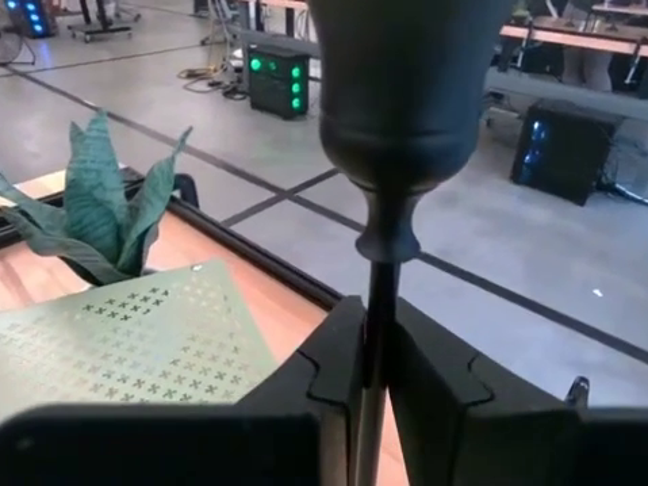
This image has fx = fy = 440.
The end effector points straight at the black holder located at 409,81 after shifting 0.001 m to the right and 0.055 m up.
